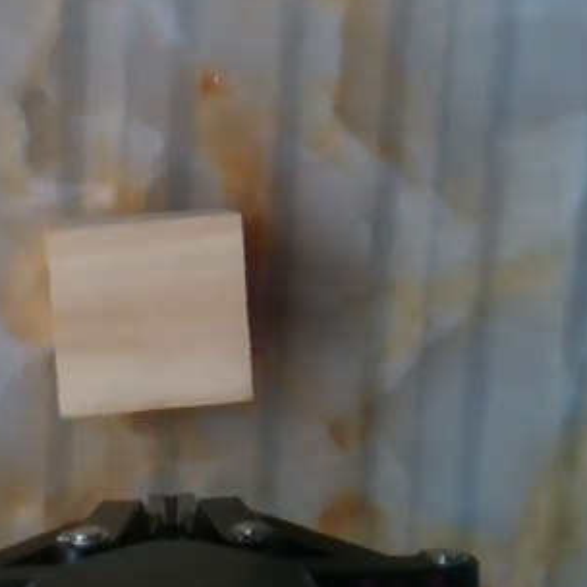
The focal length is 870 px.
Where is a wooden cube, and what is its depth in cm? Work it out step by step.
Position in the image: (147, 269)
Edges: (52, 320), (245, 305)
Span in the image = √((245 - 52)² + (320 - 305)²) = 194 px
Physical span ≈ 5.9 cm
Distance = focal length × physical span / span in the image = 870 × 5.9 / 194 = 26.5 cm
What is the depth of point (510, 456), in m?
0.34
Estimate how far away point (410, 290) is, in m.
0.33
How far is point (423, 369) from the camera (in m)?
0.34
